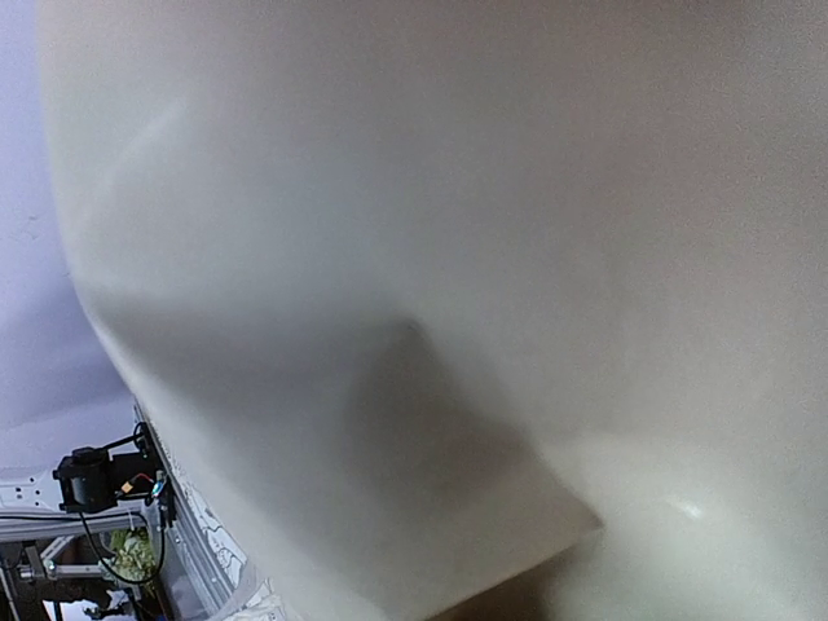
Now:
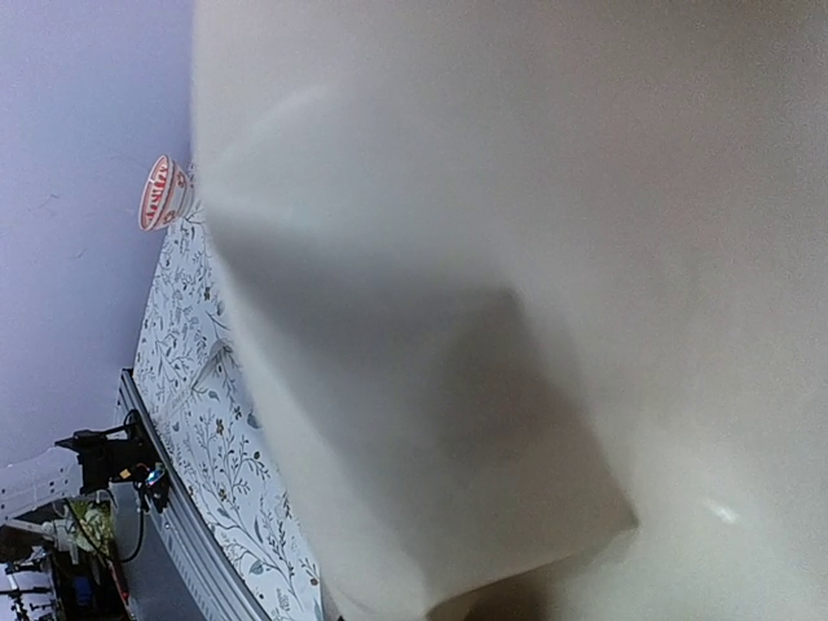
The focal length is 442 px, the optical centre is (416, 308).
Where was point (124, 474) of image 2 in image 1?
[126, 487]
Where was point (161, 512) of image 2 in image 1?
[172, 526]
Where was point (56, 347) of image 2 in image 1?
[60, 371]
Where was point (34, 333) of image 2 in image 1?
[36, 360]
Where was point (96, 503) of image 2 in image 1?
[133, 531]
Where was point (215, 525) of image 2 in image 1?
[207, 530]
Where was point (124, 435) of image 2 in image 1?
[134, 448]
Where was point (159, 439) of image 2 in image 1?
[162, 449]
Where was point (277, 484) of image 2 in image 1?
hidden
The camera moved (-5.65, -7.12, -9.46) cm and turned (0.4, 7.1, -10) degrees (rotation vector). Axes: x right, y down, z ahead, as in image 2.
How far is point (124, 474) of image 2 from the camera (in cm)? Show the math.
Same point in image 1: (126, 487)
Lens distortion: too large to triangulate
Depth ≈ 50.6 cm
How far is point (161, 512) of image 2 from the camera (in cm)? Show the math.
Same point in image 1: (172, 526)
Lens distortion: too large to triangulate
Depth ≈ 53.4 cm
